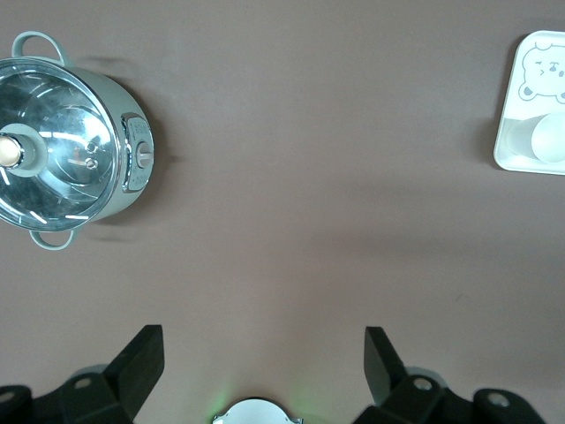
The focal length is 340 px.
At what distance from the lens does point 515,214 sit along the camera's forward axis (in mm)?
616

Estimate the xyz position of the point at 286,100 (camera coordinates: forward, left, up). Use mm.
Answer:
(583, -2, 197)

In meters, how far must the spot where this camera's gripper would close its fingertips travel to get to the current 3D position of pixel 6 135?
0.449

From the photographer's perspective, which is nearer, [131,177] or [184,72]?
[131,177]

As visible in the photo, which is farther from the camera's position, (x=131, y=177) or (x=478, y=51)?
(x=478, y=51)

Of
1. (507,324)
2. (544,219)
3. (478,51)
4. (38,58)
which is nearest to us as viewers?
(38,58)

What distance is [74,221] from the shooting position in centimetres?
52.1

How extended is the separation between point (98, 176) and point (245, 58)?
30.3cm

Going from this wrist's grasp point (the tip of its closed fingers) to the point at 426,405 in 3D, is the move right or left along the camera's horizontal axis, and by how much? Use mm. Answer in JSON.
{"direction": "right", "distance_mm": 51}

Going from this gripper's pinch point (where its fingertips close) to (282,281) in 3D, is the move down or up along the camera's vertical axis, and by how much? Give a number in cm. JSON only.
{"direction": "down", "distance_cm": 6.4}

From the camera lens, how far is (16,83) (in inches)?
18.77

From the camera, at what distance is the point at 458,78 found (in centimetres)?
56.6

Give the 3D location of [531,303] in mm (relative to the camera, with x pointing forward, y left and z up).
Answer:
(656, -475, -169)

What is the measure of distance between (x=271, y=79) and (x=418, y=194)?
32.9cm

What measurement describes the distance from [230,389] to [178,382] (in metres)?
0.112

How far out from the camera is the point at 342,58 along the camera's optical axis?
565 millimetres

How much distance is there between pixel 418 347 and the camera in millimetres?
685

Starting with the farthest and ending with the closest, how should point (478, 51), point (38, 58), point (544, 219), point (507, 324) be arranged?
1. point (507, 324)
2. point (544, 219)
3. point (478, 51)
4. point (38, 58)

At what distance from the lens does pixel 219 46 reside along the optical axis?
0.566 metres

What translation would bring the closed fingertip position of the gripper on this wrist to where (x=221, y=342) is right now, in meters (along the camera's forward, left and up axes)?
(0.532, 0.120, -0.196)

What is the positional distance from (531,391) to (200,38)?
3.061ft

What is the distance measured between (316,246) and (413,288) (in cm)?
20.6

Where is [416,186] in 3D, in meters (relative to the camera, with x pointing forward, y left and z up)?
(0.610, -0.234, 0.052)

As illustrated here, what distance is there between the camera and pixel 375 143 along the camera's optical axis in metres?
0.595

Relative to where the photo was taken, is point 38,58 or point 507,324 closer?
point 38,58

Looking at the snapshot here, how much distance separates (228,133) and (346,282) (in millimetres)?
352

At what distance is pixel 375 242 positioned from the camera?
636 mm
